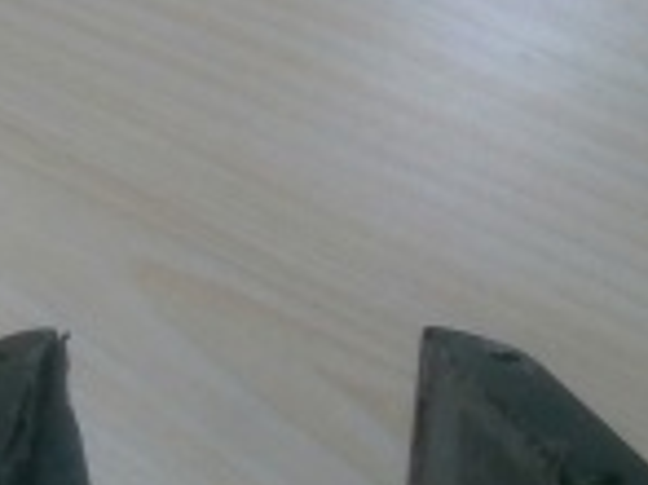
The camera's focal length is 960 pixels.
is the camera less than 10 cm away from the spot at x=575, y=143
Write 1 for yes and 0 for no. 0
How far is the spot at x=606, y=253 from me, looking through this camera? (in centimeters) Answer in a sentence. The spot at x=606, y=253 is at a depth of 22.9 cm.
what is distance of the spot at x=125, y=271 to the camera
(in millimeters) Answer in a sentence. The spot at x=125, y=271 has a depth from the camera of 202 mm.
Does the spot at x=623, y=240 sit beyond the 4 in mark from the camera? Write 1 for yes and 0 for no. 1
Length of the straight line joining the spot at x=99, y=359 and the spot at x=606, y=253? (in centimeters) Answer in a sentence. A string stretched from the spot at x=99, y=359 to the spot at x=606, y=253 would measure 11.6 cm.
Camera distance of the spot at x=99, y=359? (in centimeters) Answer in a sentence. Measured from the camera, the spot at x=99, y=359 is 18.7 cm away.
